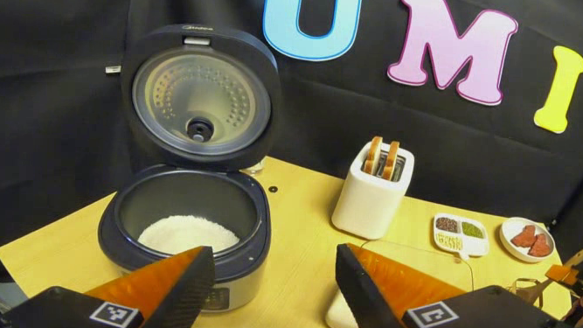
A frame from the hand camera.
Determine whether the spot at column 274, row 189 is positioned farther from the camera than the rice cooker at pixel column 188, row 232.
Yep

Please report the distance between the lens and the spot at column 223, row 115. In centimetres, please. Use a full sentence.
Seen from the camera, the spot at column 223, row 115 lies at a depth of 40.3 cm.

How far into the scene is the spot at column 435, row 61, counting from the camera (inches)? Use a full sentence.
The range from the camera to the spot at column 435, row 61 is 24.9 in.

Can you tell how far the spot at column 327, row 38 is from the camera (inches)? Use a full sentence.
The z-distance from the camera to the spot at column 327, row 38 is 27.5 in.

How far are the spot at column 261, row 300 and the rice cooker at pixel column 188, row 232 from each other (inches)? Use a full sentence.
The spot at column 261, row 300 and the rice cooker at pixel column 188, row 232 are 7.0 in apart.

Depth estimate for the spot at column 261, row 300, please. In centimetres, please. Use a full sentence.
From the lens, the spot at column 261, row 300 is about 40.8 cm away.

